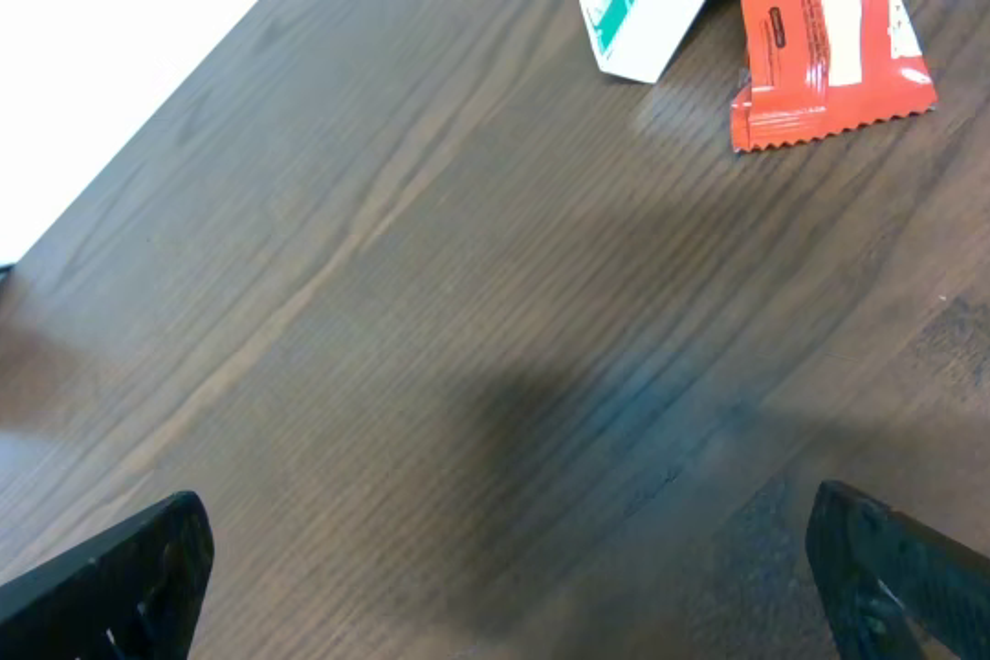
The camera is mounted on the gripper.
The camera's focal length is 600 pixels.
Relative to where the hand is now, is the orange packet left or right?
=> right
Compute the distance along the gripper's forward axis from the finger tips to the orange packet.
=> ~11.0 cm
